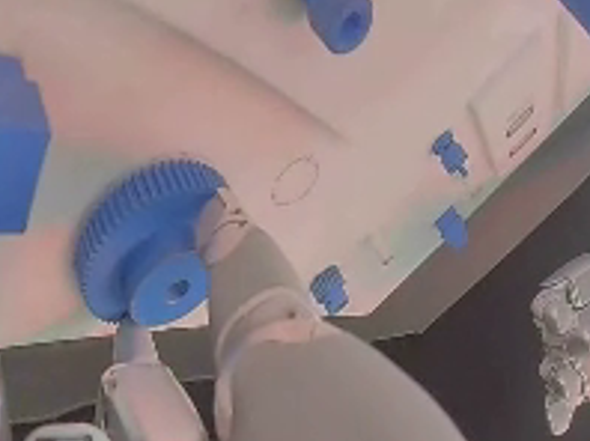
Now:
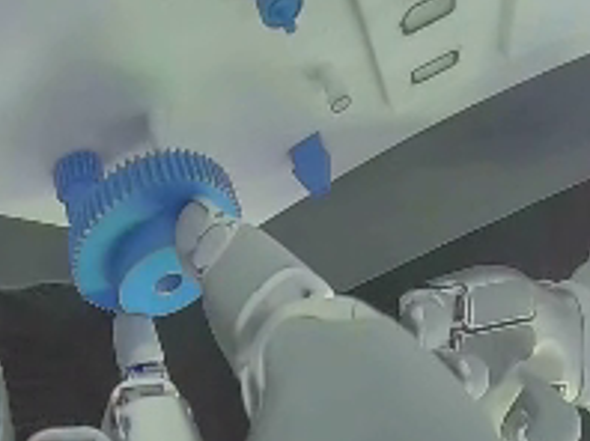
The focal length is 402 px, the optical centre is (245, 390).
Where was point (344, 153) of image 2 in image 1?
[465, 210]
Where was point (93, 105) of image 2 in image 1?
[344, 238]
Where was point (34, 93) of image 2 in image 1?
[318, 240]
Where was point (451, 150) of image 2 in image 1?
[530, 173]
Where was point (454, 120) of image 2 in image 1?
[531, 156]
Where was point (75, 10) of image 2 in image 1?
[354, 191]
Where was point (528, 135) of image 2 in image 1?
[581, 134]
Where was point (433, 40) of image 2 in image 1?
[521, 130]
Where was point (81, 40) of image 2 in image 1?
[351, 205]
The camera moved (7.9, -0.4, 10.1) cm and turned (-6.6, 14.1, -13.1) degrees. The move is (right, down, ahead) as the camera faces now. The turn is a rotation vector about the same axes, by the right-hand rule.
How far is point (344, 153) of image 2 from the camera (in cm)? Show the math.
In image 1: (465, 210)
Lens distortion: too large to triangulate
Estimated depth ≈ 23.6 cm
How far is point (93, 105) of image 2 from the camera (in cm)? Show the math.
In image 1: (344, 238)
Lens distortion: too large to triangulate
Estimated depth ≈ 13.4 cm
